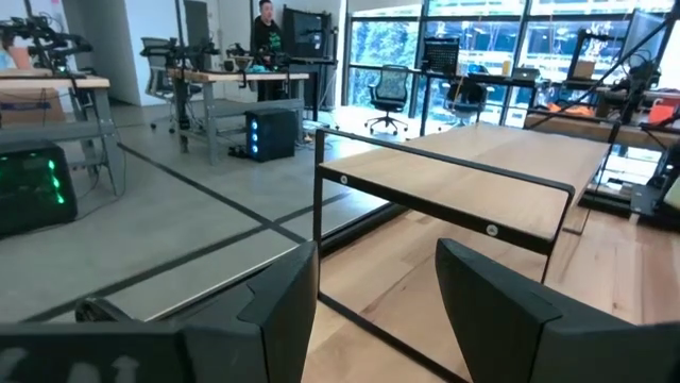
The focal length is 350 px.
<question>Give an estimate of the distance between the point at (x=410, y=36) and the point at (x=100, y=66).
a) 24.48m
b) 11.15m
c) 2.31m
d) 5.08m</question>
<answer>d)</answer>
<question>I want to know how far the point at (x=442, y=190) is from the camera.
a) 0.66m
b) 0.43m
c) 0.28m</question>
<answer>c)</answer>
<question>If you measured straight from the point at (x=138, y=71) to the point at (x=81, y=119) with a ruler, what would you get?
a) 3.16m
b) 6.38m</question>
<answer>a)</answer>
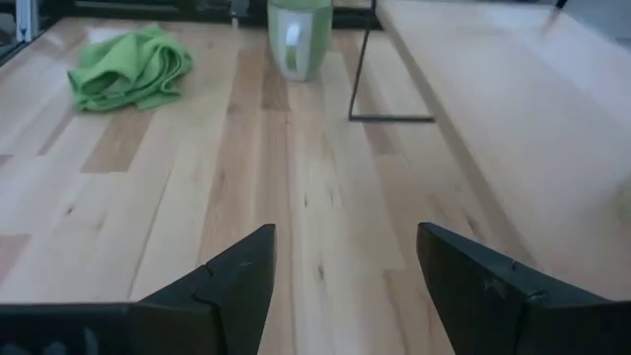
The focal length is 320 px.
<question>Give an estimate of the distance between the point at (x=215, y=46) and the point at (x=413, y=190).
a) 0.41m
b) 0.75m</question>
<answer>a)</answer>
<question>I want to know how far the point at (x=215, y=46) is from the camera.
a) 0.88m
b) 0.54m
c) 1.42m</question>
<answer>b)</answer>
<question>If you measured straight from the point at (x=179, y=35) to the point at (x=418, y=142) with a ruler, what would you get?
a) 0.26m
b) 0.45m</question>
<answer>b)</answer>
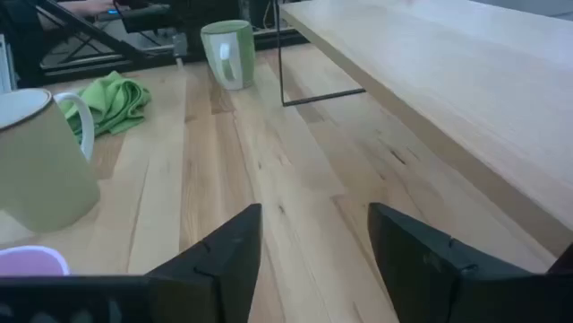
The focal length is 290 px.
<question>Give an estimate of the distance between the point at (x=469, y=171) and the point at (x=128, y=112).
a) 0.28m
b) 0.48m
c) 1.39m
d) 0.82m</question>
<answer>b)</answer>
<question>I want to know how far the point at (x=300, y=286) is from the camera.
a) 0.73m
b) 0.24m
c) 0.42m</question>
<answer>b)</answer>
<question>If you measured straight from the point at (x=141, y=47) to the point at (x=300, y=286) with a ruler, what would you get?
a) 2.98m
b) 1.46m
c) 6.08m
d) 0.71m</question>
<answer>d)</answer>
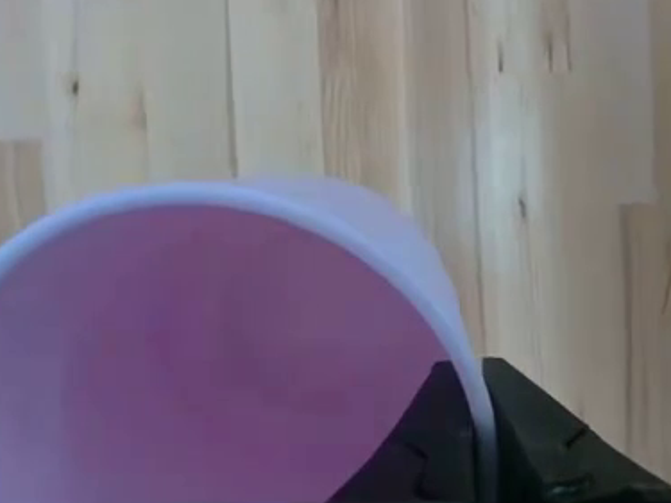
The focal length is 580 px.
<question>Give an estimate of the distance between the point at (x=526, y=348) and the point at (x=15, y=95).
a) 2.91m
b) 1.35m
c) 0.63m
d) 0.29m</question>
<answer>d)</answer>
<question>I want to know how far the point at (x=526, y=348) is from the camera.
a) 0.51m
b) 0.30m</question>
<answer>b)</answer>
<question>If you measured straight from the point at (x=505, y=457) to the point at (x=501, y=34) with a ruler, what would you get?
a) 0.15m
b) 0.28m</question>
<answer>b)</answer>
